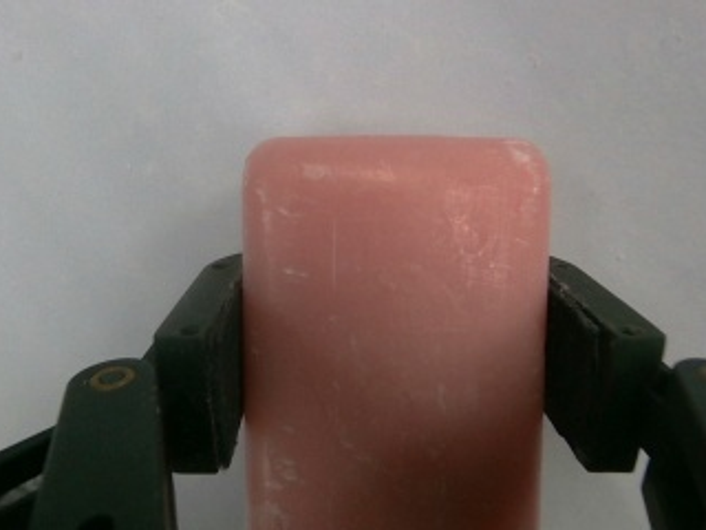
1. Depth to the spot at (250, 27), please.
About 103 mm.
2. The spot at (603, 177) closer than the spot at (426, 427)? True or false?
False.
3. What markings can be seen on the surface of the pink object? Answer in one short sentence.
It has pale scratches and whitish scuff marks.
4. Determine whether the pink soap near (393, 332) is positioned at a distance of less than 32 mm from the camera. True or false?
False.
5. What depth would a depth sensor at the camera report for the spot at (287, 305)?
About 76 mm.
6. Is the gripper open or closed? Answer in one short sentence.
The gripper is closed on the pink object, with a finger against each side.
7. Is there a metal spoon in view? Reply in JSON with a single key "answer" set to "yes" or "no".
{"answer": "no"}
